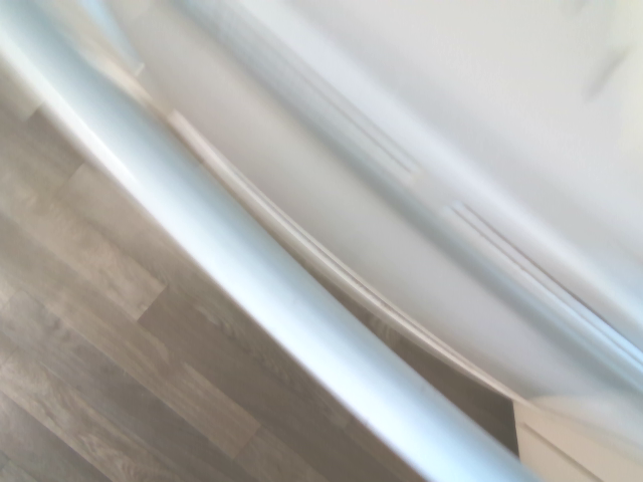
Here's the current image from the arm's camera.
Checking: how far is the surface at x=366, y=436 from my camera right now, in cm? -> ~96.5 centimetres
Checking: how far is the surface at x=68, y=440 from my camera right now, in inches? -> ~36.8 inches
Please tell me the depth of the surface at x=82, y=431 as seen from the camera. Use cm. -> ~93.5 centimetres
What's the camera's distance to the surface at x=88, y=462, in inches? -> ~36.9 inches
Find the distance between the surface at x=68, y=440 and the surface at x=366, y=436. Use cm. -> ~45.5 centimetres
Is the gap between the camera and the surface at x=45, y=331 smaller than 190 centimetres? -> Yes
